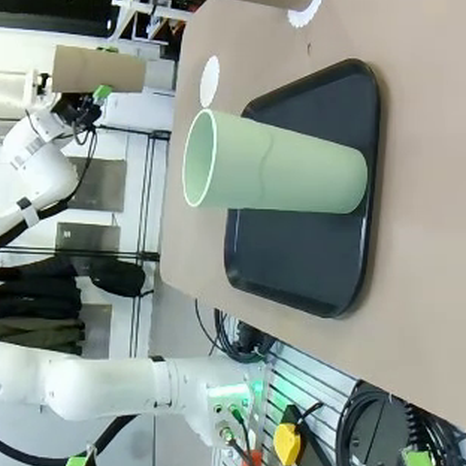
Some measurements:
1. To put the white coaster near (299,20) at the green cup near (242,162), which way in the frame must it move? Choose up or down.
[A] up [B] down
[B] down
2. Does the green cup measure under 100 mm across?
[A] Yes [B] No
[A] Yes
